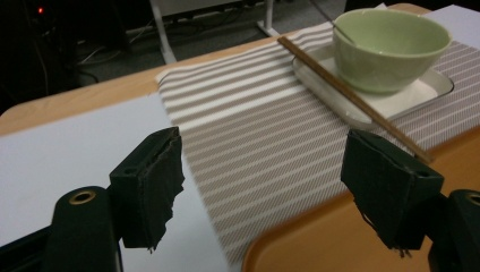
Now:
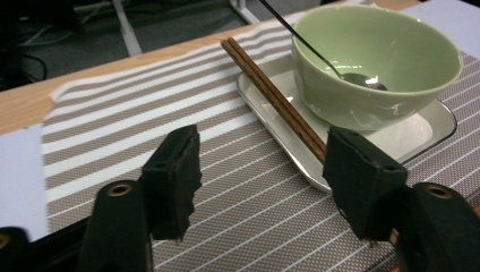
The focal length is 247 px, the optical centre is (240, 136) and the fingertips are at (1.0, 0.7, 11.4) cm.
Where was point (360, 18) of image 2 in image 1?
[379, 18]
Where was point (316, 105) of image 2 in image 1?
[351, 76]
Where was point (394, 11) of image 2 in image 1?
[403, 12]
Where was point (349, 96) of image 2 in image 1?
[374, 63]
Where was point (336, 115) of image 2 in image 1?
[365, 80]
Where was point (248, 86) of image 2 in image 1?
[300, 66]
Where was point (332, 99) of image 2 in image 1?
[362, 67]
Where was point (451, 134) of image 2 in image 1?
[450, 91]
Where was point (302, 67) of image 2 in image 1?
[342, 46]
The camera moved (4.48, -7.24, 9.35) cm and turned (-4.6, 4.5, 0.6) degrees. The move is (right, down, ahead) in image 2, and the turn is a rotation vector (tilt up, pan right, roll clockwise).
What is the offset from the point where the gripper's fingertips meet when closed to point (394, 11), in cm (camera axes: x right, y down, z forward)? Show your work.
Match in image 1: (403, 12)
Lens distortion: small
Corrected for the turn = (403, 12) rotated by (4.6, -4.5, -0.6) degrees = (381, -9)
Disparity in y = -9 - 11 = -20 px
Pixels from centre = -9 - 136 = -145 px
Depth = (focal length * move down - pixels from centre * move ahead) / disparity = (247 * (-7.24) - (-145) * 9.35) / (-20) = (-1788.28 - (-1355.75)) / (-20) = -432.53 / (-20) = 21.6 cm
Right of the camera ≈ 13.7 cm
Down from the camera ≈ -11.1 cm
From the fingertips = (right, down, depth) - fingertips = (13.7, -11.1, 21.6) - (1.0, 0.7, 11.4) = (12.7, -11.8, 10.2) cm
Between the fingers? no
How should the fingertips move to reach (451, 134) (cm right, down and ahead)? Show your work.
Match in image 1: (450, 91)
Lens distortion: small
Corrected for the turn = (450, 91) rotated by (4.6, -4.5, -0.6) degrees = (421, 72)
Disparity in y = 72 - 134 = -62 px
Pixels from centre = 72 - 136 = -64 px
Depth = (focal length * move down - pixels from centre * move ahead) / disparity = (247 * (-7.24) - (-64) * 9.35) / (-62) = (-1788.28 - (-598.4)) / (-62) = -1189.88 / (-62) = 19.2 cm
Right of the camera ≈ 16.6 cm
Down from the camera ≈ -0.2 cm
From the fingertips = (right, down, depth) - fingertips = (16.6, -0.2, 19.2) - (1.0, 0.7, 11.4) = (15.6, -0.9, 7.8) cm
Between the fingers? no
